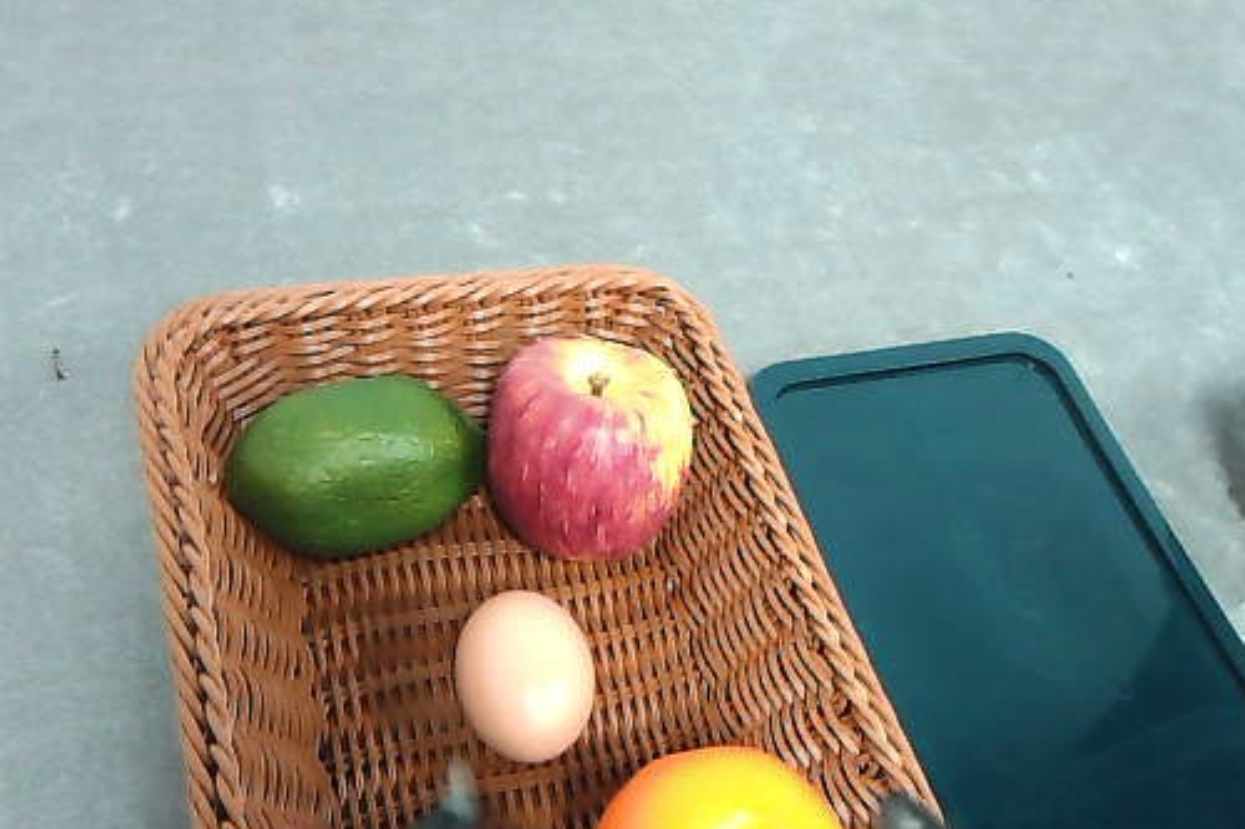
Q1. Is the egg or the round red-yellow apple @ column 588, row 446 the larger object in real life?
A1. the round red-yellow apple

Q2. In the image, does the basket @ column 322, row 723 appear up or down from the round red-yellow apple?
A2. down

Q3. Is the round red-yellow apple to the left or right of the basket @ column 322, row 723 in the image?
A3. right

Q4. Which way must the egg move to reach the basket @ column 322, row 723, left or right?
A4. left

